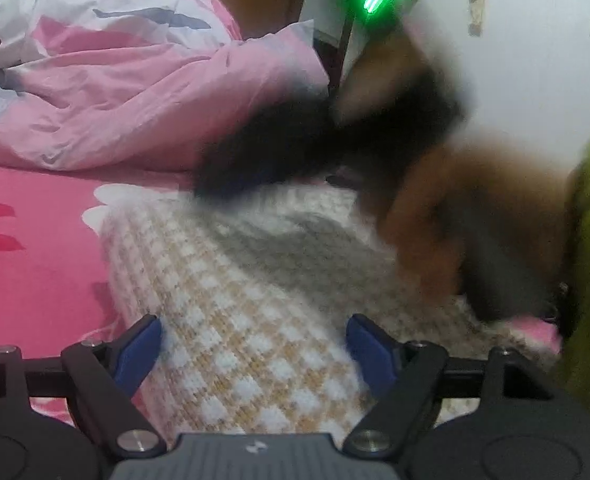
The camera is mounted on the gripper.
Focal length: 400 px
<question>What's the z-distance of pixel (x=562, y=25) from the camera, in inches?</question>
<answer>44.7 inches, roughly.</answer>
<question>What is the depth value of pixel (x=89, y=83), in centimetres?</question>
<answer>Approximately 55.8 centimetres.</answer>
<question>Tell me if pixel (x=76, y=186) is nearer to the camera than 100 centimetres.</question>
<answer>Yes.</answer>
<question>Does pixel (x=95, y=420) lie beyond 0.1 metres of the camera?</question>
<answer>No.</answer>
